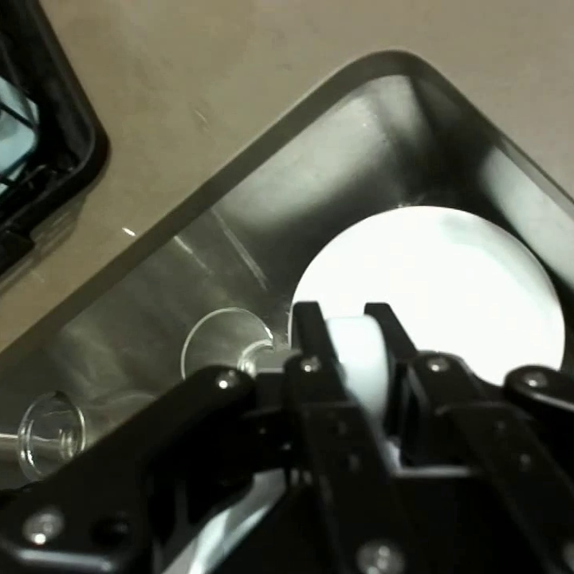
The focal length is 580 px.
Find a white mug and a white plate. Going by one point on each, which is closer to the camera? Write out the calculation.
White mug: pixel (360, 359), depth ≈ 14.2 cm
White plate: pixel (435, 279), depth ≈ 39.1 cm
Depths: 14.2 < 39.1
Answer: white mug
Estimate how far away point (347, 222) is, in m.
0.414
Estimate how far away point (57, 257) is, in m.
0.363
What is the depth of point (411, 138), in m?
0.360
